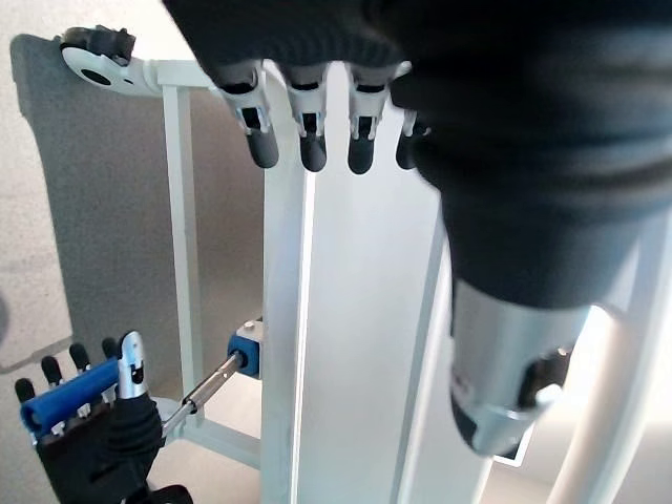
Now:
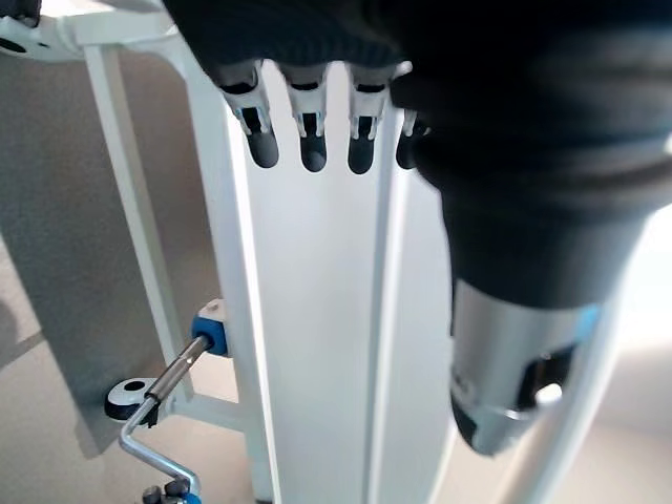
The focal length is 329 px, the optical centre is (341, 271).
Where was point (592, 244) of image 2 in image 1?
on the gripper
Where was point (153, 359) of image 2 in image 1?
[172, 375]
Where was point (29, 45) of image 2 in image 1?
[116, 80]
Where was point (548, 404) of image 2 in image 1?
on the gripper
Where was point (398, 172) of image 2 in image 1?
hidden
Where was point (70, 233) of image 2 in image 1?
[117, 247]
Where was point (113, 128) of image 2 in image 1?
[175, 157]
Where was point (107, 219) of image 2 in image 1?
[151, 238]
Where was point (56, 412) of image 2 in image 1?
hidden
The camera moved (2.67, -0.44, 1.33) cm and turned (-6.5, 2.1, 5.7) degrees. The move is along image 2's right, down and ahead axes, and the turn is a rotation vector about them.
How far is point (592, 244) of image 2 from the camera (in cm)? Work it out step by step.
In image 1: it moves with the camera, so can't triangulate
Estimated depth ≈ 4.6 cm
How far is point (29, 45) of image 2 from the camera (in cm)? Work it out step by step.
In image 1: (116, 80)
Lens distortion: small
With the camera's turn undone = (116, 80) rotated by (6.5, -2.1, -5.7) degrees = (58, 47)
Disparity in x = 58 - 29 = 29 px
Pixels from centre = 58 - 341 = -283 px
Depth = (focal length × move right - pixels from centre × move ahead) / disparity = (329 × 2.67 - (-283) × 1.33) / 29 = (878.43 - (-376.39)) / 29 = 1254.82 / 29 = 43.3 cm
